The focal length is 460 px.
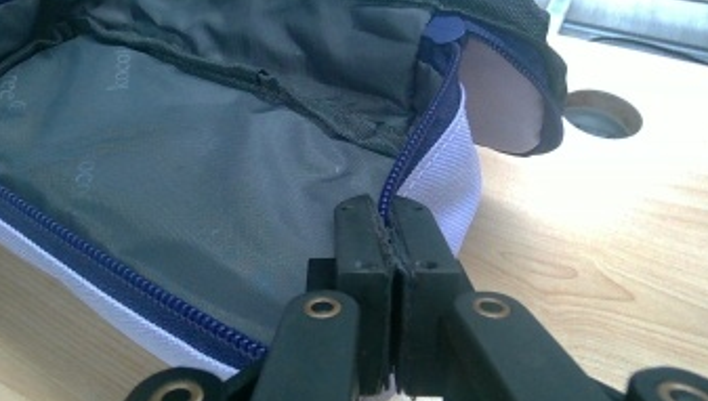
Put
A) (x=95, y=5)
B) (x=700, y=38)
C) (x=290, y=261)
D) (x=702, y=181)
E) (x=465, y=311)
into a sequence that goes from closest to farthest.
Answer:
(x=465, y=311), (x=290, y=261), (x=95, y=5), (x=702, y=181), (x=700, y=38)

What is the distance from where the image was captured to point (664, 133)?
286 mm

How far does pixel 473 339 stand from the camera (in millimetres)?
63

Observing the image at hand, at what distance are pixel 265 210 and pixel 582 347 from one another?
151 millimetres

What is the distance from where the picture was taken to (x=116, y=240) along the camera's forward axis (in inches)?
4.99

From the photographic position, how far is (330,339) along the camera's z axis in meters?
0.063

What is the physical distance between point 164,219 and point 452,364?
0.313 feet

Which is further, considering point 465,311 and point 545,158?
point 545,158

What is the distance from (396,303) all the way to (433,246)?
13mm

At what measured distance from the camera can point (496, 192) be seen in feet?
0.834

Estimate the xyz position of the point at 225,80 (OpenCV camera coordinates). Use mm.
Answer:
(-55, -51, 193)

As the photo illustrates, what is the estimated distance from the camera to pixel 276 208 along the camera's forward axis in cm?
13.7

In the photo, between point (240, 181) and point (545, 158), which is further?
point (545, 158)

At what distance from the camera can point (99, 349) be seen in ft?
0.637

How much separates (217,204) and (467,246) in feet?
0.449

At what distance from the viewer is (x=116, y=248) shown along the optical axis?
12.4 cm

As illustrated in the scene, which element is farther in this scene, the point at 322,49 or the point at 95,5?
the point at 95,5

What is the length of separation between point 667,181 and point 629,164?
0.068 feet

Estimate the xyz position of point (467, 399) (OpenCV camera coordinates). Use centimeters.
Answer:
(1.7, 3.0, 6.8)

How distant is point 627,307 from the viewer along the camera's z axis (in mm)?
210

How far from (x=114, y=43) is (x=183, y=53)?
0.122 feet

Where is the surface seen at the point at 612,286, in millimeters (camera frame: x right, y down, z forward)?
(121, 41, 217)

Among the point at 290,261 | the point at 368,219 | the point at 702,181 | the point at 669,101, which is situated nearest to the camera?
the point at 368,219
